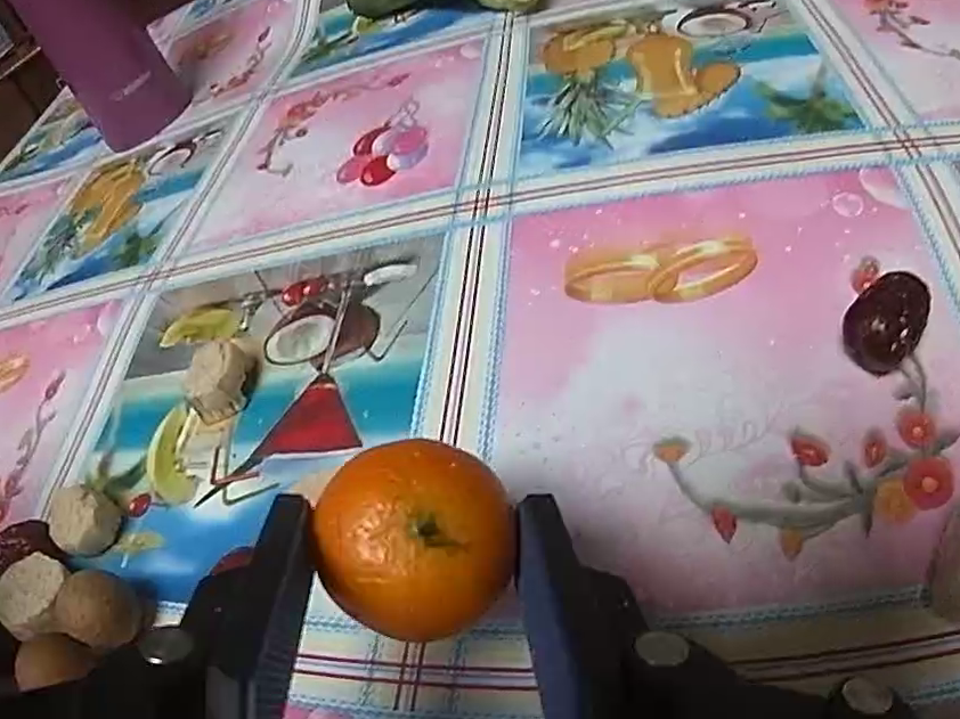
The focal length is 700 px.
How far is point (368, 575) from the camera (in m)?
0.109
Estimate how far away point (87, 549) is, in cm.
18.8
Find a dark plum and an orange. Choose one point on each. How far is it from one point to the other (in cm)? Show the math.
Dark plum: at (886, 321), depth ≈ 13.0 cm
Orange: at (415, 555), depth ≈ 10.8 cm
Difference across the image ≈ 11.2 cm
Depth difference = 13.0 − 10.8 = 2.2 cm
Straight-line distance = √(difference across the image² + depth difference²) = √(11.2² + 2.2²) = 11.4 cm
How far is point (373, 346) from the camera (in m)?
0.207
